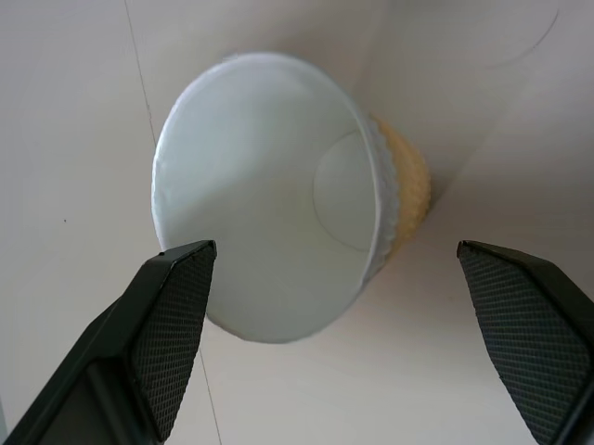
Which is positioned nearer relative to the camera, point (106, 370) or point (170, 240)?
point (106, 370)

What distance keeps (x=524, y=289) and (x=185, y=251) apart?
75mm

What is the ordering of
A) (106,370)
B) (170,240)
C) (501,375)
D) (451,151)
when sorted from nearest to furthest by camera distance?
1. (106,370)
2. (501,375)
3. (170,240)
4. (451,151)

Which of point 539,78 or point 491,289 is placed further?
point 539,78

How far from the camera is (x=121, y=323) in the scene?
6.1cm

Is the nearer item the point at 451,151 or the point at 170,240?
the point at 170,240

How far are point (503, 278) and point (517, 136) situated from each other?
0.079m

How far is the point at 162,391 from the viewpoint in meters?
0.068

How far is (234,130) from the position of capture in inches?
4.70

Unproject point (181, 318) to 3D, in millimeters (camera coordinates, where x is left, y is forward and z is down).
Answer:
(24, 76, 20)

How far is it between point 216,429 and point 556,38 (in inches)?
11.02

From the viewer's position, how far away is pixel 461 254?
104mm

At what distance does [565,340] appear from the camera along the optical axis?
6.3 cm

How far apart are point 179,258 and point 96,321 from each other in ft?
0.068

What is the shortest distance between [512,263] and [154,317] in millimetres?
74

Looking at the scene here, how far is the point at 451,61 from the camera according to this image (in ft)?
0.471

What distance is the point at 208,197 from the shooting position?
12.4cm

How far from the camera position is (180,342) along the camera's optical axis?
2.96 inches

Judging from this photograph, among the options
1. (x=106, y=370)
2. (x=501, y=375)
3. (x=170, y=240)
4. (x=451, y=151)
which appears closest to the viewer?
(x=106, y=370)

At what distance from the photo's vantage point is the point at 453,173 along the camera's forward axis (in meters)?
0.148

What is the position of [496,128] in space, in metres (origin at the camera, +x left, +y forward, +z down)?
(-0.076, 0.139, -0.037)

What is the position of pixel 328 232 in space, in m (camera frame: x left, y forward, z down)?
(-0.014, 0.164, 0.004)

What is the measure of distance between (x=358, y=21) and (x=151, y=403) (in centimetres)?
16.3
